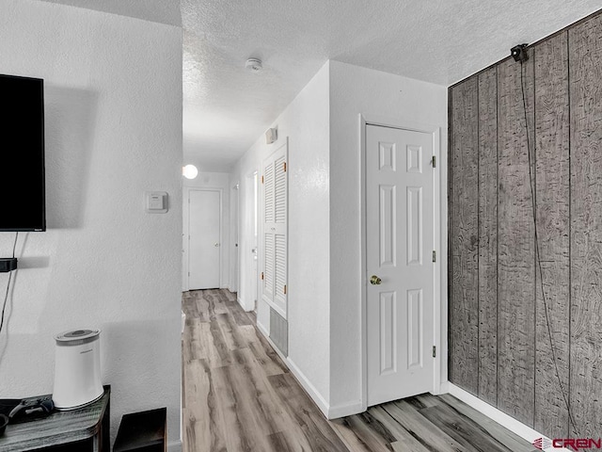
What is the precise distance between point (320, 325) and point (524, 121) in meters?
1.92

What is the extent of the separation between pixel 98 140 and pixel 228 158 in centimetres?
379

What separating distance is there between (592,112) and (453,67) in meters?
0.92

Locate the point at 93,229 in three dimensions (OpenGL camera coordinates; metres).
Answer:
(-1.10, -0.02, -1.66)

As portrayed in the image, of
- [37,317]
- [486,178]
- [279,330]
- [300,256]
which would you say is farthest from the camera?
[279,330]

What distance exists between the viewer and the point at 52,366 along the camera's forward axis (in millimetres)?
1576

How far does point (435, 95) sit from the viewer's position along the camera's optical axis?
8.27 ft

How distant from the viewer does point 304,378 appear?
2578 mm

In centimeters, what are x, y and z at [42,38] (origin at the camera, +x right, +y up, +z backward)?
(-131, 95, -158)

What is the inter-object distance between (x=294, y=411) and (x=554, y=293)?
1.85 meters

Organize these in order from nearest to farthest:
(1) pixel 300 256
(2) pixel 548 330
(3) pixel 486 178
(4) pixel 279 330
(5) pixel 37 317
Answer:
(5) pixel 37 317
(2) pixel 548 330
(3) pixel 486 178
(1) pixel 300 256
(4) pixel 279 330

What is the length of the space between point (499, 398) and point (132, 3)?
10.7 ft

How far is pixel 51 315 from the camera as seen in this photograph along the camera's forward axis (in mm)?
1584

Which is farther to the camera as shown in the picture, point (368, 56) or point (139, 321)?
point (368, 56)

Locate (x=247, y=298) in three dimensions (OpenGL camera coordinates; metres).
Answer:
(-0.86, -1.18, -5.03)

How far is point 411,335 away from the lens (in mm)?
2428

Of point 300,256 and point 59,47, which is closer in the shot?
point 59,47

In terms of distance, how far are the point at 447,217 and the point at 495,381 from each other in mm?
1224

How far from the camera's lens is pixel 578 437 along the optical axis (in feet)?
5.54

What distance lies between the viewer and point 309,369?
98.2 inches

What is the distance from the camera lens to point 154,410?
5.66 feet

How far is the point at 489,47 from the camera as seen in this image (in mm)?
1994

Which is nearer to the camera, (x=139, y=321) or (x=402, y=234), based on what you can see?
(x=139, y=321)
